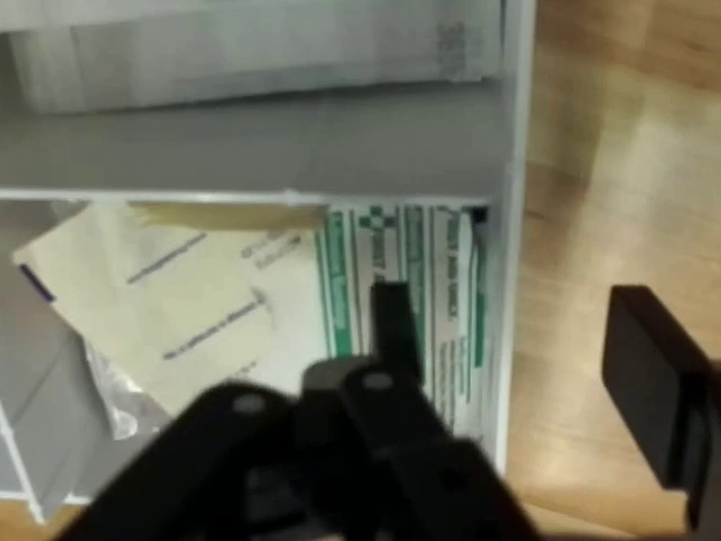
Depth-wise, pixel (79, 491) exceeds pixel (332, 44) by 53 millimeters.
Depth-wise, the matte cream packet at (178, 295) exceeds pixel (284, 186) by 30 millimeters.
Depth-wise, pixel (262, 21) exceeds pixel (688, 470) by 28 millimeters.
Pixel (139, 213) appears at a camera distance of 165 millimeters.
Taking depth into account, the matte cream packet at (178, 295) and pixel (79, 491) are 73 millimeters apart.
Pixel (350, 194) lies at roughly 144 millimeters from the camera.
